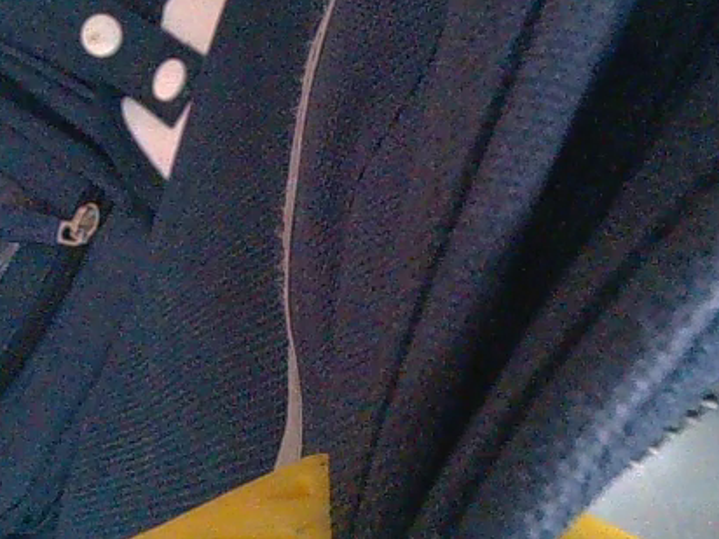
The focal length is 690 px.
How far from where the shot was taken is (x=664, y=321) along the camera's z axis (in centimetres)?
5.3

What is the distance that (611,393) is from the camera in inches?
2.12

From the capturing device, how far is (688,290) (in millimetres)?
52

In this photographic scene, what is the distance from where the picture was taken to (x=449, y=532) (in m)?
0.057

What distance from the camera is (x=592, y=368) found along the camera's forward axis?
54 millimetres
